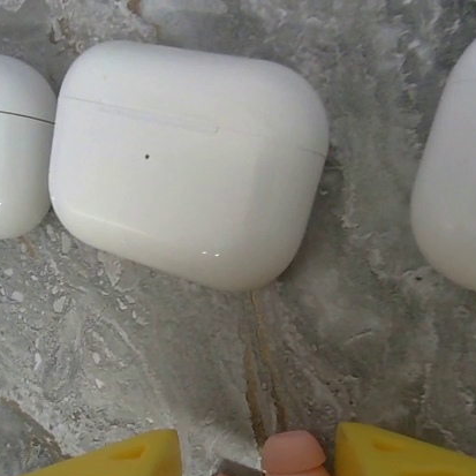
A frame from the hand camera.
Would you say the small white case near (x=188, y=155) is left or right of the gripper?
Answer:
left
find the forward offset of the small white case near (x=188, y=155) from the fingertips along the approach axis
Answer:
approx. 16 mm
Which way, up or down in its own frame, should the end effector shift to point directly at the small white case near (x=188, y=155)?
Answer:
up
